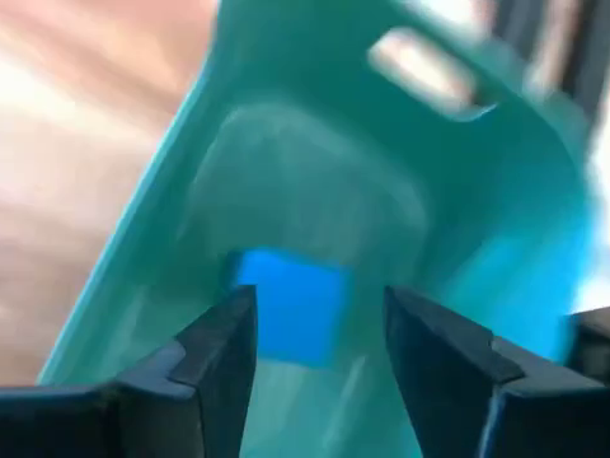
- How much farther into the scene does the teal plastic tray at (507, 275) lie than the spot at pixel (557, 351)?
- 4.4 centimeters
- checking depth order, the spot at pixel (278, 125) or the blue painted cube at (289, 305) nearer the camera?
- The blue painted cube at (289, 305)
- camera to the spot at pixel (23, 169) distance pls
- 15.7 centimeters
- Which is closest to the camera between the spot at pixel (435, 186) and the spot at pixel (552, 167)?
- The spot at pixel (552, 167)
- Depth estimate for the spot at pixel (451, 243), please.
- 20.7 centimeters
